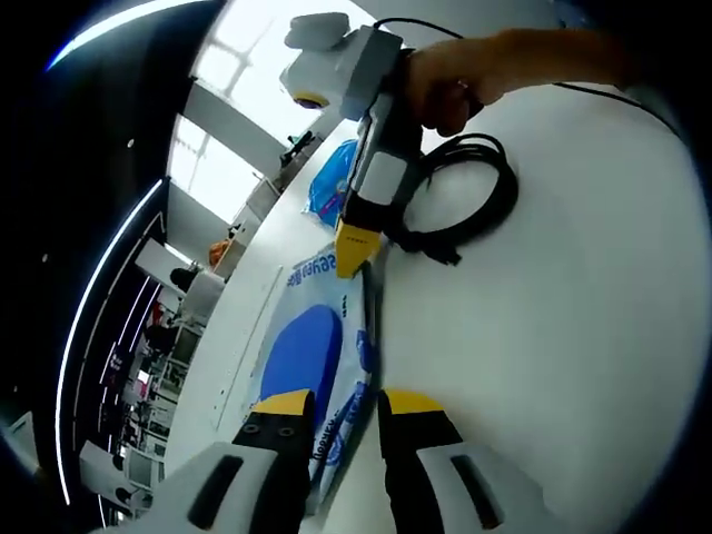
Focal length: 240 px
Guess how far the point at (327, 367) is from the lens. 5.9in.
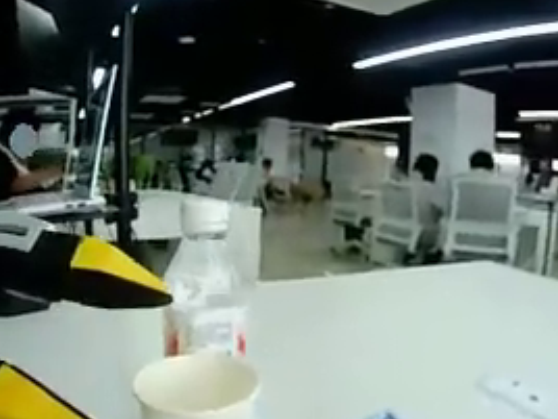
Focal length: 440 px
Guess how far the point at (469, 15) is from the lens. 151.1in.
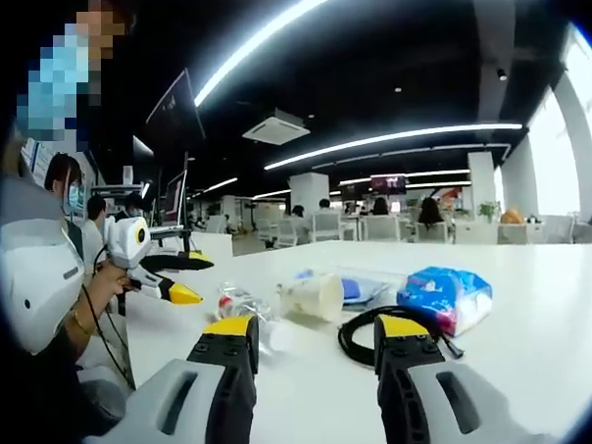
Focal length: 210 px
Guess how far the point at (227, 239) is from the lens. 89.6in.
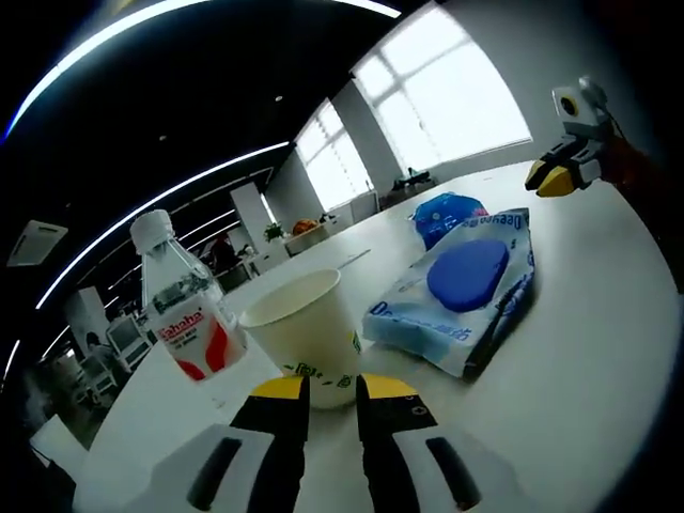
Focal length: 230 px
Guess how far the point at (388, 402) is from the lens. 3.0in.
